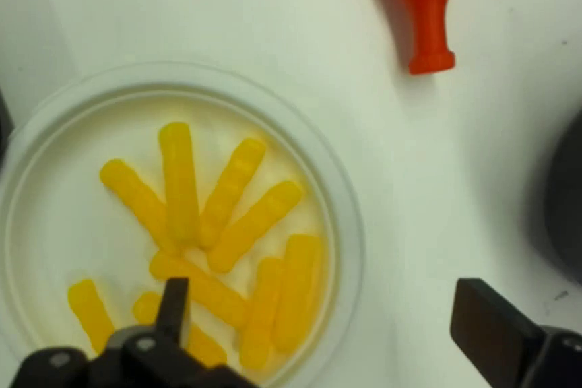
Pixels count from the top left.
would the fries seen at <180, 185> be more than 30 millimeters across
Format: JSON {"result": false}
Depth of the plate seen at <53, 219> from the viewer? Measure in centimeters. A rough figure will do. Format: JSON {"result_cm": 24}
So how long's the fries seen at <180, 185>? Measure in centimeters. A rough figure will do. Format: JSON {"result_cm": 5}
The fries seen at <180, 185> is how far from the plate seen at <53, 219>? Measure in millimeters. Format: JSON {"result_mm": 67}
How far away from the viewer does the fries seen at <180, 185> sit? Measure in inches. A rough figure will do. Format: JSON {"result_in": 9}
